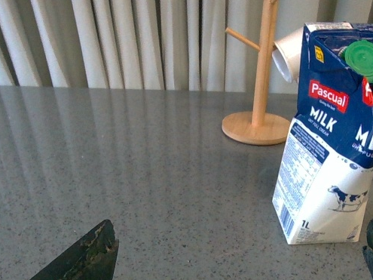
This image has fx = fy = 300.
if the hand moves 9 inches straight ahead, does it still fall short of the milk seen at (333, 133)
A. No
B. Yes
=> A
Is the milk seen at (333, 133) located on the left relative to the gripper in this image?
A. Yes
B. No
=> B
